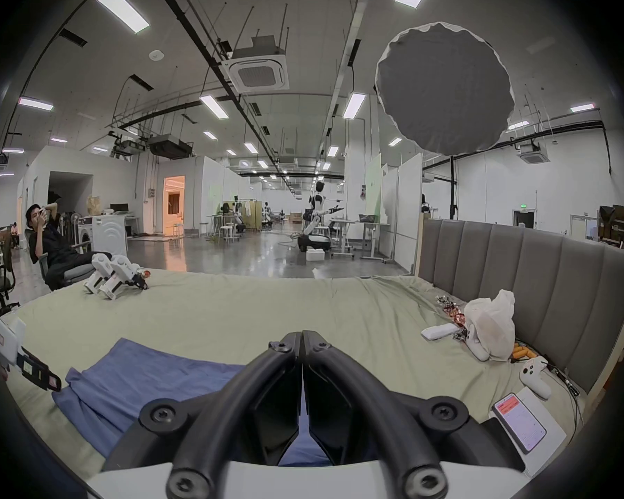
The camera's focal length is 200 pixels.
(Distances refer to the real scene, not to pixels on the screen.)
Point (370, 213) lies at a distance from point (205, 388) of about 4.00 meters.
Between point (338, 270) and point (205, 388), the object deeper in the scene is point (338, 270).
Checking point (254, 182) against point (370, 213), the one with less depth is point (370, 213).
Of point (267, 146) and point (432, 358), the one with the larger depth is point (267, 146).
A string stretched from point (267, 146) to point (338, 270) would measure 6.47 meters.
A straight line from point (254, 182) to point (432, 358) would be 7.68 meters long.
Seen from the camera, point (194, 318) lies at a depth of 0.53 meters.
